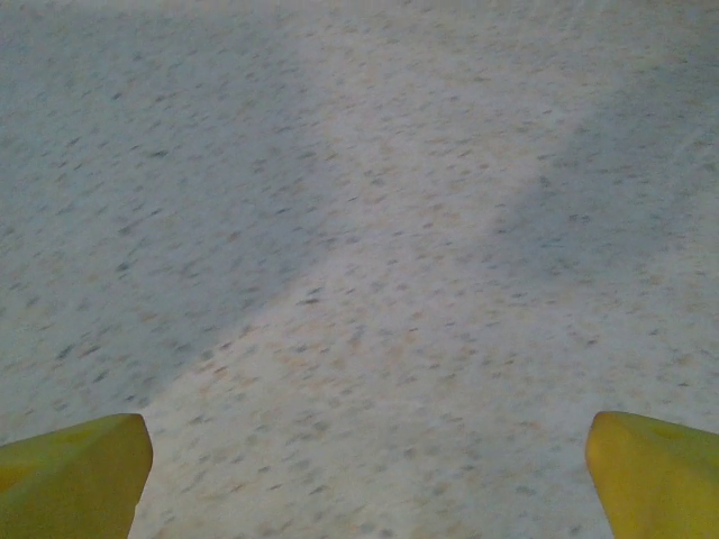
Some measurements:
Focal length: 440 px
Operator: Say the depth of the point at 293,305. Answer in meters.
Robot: Approx. 0.169 meters
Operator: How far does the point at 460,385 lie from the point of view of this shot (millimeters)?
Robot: Approx. 160 millimeters
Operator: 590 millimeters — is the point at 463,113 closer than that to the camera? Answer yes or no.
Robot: Yes
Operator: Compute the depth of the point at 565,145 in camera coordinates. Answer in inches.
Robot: Approx. 9.3 inches
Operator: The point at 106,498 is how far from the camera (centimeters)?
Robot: Approx. 8.0 centimeters
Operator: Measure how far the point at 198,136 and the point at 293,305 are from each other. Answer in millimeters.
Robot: Approx. 102 millimeters
